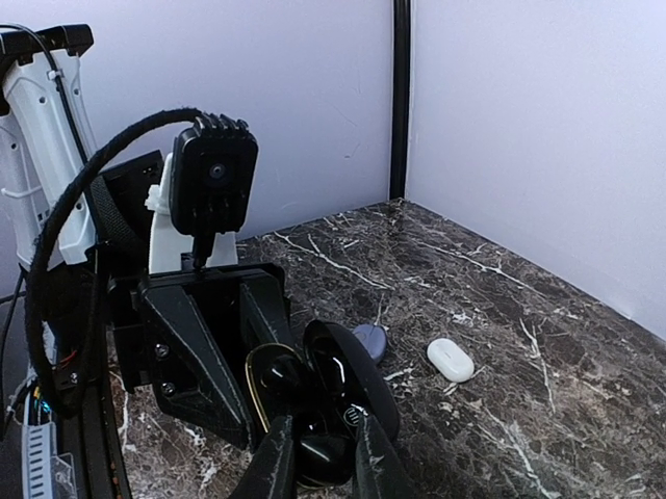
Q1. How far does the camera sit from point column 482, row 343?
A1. around 426 mm

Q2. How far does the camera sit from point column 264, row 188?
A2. around 727 mm

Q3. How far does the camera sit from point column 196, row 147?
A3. around 137 mm

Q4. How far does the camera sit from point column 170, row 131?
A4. around 577 mm

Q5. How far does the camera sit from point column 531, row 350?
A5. around 404 mm

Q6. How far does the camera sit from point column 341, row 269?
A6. around 594 mm

